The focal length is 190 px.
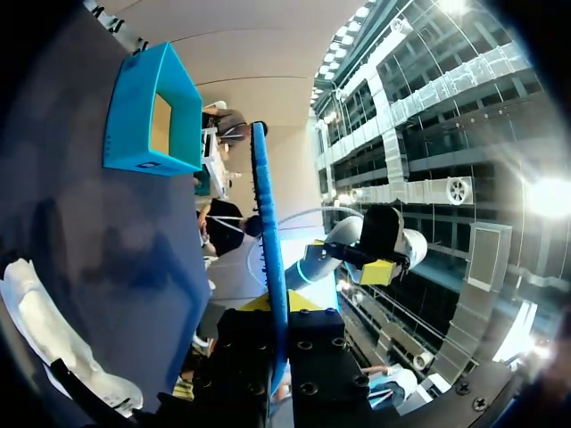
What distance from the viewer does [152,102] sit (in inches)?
9.78

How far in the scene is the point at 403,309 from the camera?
4126 mm

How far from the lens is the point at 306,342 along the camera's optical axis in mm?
63

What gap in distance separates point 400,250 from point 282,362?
0.268 meters

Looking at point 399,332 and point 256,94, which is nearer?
point 256,94

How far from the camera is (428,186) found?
307.5 cm

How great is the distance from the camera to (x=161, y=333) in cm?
39.9

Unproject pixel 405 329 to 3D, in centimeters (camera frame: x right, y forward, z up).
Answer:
(349.2, 386.7, -318.4)

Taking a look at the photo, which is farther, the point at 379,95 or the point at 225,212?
the point at 379,95

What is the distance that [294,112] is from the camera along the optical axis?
91.92 inches

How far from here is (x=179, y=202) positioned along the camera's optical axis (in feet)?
2.351

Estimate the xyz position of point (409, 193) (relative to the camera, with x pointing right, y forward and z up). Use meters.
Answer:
(2.922, 3.674, 0.569)

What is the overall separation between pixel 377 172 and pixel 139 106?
219.34 inches

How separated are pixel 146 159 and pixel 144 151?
5.6 centimetres

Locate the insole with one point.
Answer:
[268,259]

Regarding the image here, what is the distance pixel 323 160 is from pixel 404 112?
155.34 inches

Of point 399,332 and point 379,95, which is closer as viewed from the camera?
point 379,95

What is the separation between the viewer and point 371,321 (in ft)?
17.113
